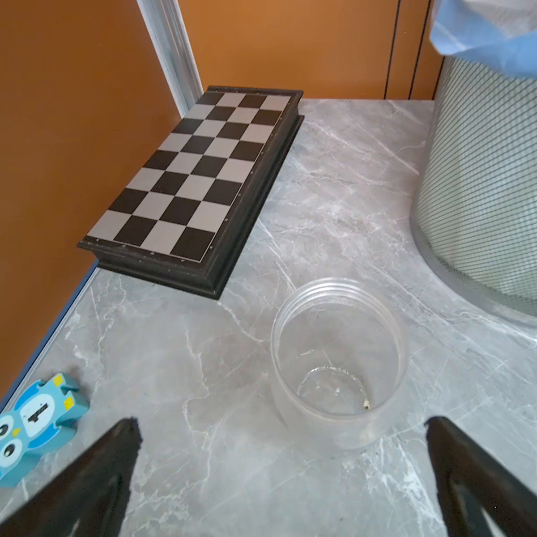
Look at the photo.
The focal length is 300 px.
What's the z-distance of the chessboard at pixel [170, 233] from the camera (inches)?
Roughly 12.2 in

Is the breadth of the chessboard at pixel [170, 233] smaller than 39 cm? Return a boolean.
True

